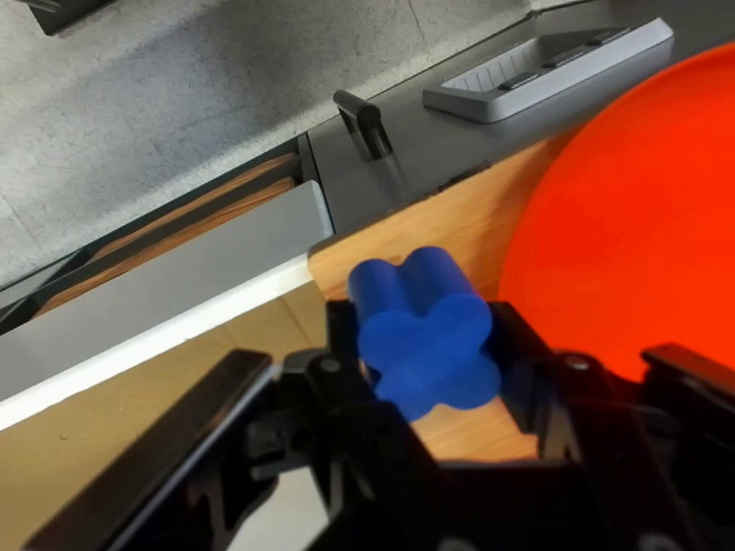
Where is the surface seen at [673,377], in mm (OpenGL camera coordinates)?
(63, -21, -122)

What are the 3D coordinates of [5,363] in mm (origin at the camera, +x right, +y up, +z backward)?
(-214, -52, -319)

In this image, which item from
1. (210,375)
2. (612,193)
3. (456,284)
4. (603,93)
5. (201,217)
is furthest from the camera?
(201,217)

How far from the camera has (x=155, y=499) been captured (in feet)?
0.273

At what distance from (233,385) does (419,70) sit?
719 millimetres

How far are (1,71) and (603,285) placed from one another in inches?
31.01

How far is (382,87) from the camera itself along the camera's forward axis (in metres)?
0.764

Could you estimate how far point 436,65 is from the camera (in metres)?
0.759

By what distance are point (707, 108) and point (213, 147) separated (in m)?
0.662

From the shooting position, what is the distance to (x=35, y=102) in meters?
0.722

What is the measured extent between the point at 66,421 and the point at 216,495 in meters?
0.296

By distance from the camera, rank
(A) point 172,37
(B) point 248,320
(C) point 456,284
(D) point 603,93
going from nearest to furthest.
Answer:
(C) point 456,284 → (D) point 603,93 → (B) point 248,320 → (A) point 172,37

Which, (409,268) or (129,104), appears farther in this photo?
(129,104)

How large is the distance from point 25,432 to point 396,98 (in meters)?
0.474

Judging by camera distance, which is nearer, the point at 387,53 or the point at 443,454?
the point at 443,454

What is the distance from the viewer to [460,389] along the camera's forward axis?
6.29 inches

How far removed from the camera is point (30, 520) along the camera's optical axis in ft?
1.209

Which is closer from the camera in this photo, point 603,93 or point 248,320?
point 603,93

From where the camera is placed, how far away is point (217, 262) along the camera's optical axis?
11.96 inches

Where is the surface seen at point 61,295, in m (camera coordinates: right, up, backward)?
(-0.298, -0.019, -0.530)

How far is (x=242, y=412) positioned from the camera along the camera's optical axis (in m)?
0.106

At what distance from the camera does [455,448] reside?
274mm

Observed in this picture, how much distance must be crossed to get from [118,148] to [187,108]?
0.113 metres
